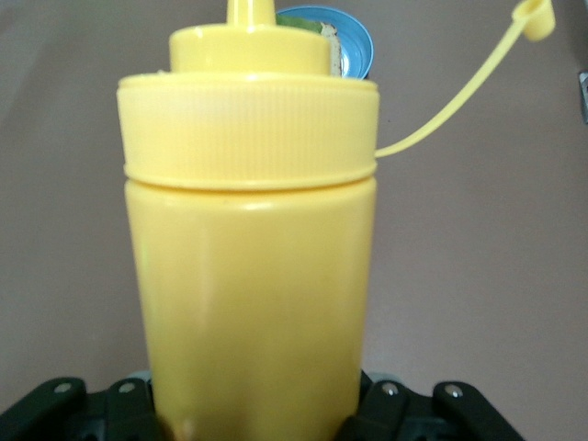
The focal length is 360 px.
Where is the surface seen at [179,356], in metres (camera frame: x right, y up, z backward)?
(-0.028, -0.032, -0.084)

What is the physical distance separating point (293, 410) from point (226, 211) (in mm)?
54

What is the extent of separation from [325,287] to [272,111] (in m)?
0.04

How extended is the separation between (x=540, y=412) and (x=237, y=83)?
0.41m

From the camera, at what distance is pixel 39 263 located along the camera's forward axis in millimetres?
431

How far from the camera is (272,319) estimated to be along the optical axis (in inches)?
3.14

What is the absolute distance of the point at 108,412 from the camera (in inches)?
3.82

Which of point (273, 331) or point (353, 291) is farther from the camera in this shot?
point (353, 291)

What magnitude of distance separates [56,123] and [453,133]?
22.21 inches

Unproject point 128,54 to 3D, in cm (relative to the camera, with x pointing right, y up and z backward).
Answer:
(-27.2, 27.1, -57.0)

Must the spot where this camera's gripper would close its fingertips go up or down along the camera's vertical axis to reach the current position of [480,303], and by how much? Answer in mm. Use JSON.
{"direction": "down", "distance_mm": 26}

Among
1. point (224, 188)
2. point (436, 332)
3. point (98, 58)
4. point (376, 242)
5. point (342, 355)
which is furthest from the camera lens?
point (98, 58)

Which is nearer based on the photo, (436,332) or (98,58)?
(436,332)

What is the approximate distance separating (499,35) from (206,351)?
627mm

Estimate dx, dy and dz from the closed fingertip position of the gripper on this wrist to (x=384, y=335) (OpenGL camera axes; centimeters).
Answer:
(10.2, -5.8, -20.2)

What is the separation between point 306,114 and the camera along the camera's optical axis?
69mm

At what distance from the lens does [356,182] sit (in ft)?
0.27

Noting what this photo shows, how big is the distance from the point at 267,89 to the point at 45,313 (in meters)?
0.46

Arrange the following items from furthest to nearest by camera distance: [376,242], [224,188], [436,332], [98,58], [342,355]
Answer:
1. [98,58]
2. [376,242]
3. [436,332]
4. [342,355]
5. [224,188]

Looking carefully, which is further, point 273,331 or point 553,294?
point 553,294

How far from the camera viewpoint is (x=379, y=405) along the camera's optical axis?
0.10m

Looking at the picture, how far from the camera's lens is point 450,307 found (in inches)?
14.65

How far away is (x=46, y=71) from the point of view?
569mm

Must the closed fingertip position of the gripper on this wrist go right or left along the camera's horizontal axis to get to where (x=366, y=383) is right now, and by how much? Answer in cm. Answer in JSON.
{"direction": "right", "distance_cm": 3.3}

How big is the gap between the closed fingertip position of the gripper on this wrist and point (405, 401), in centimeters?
7.4

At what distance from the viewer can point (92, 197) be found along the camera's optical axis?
0.46 meters

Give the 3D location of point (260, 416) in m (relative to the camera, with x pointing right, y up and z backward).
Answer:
(-0.009, -0.048, -0.087)
